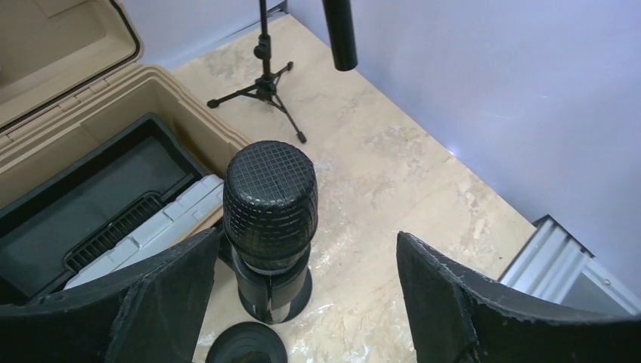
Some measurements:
Question: Can you tell how far the surface at (184, 247) is from the camera? Use a full sentence.
Answer: The distance from the camera to the surface at (184, 247) is 11.4 centimetres.

Question: What margin of depth does the surface at (386, 119) have over the surface at (524, 271)? Use a full sentence.
Answer: The surface at (386, 119) is more remote from the camera than the surface at (524, 271) by 11.4 centimetres.

Question: What's the depth of the surface at (364, 71) in this frame? Use a full sentence.
Answer: The picture puts the surface at (364, 71) at a depth of 73.4 centimetres.

Question: How far back from the lens is the surface at (144, 250)? Use a full sentence.
Answer: The surface at (144, 250) sits 34.5 centimetres from the camera.

Question: How far from the camera would you say the surface at (40, 249) is? Use a full sentence.
Answer: Looking through the camera, the surface at (40, 249) is about 40.9 centimetres away.

Question: Need depth of the surface at (337, 269) from the camera. Use a full sentence.
Answer: The depth of the surface at (337, 269) is 51.2 centimetres.

Question: Any idea how far the surface at (524, 271) is from the surface at (184, 247)? Use a full sentence.
Answer: The distance of the surface at (524, 271) from the surface at (184, 247) is about 59.1 centimetres.

